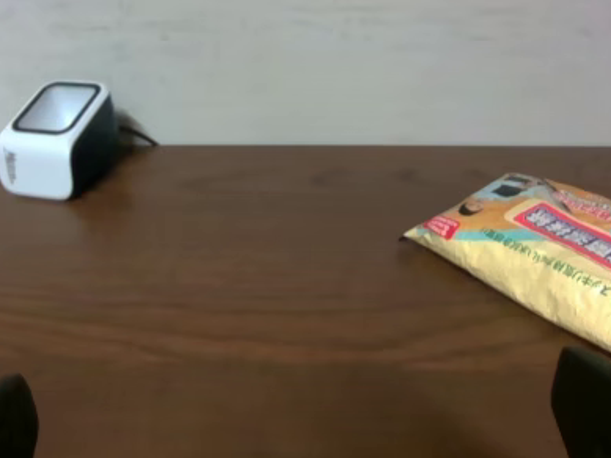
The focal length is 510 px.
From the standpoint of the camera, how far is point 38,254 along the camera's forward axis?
0.423m

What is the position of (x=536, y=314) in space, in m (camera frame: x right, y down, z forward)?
(0.161, 0.060, 0.366)

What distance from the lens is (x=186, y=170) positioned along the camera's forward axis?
1.834ft

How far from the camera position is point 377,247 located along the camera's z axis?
436 millimetres

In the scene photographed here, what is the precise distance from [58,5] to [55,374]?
41.7 cm

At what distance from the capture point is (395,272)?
0.406m

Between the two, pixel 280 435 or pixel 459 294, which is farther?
pixel 459 294

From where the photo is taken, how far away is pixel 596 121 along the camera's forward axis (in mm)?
585

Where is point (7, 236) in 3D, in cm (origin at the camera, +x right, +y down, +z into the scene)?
(-27.0, 0.6, 44.6)

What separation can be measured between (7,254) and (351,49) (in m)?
0.396

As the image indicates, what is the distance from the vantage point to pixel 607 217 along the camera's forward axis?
388 millimetres

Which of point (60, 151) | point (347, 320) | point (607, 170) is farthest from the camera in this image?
point (607, 170)

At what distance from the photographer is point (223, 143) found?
2.011ft

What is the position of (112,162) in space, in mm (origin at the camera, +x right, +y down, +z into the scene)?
(-220, -76, 567)

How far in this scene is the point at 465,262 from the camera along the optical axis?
391mm

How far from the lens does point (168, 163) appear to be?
575 mm

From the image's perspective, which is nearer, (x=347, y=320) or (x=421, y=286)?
(x=347, y=320)

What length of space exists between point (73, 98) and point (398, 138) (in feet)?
1.190

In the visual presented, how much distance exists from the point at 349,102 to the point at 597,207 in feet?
0.926

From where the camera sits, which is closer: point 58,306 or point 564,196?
point 58,306

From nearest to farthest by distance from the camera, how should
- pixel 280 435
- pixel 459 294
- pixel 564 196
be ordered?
pixel 280 435, pixel 459 294, pixel 564 196

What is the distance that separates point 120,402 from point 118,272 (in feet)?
0.434

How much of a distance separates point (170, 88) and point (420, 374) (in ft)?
1.402
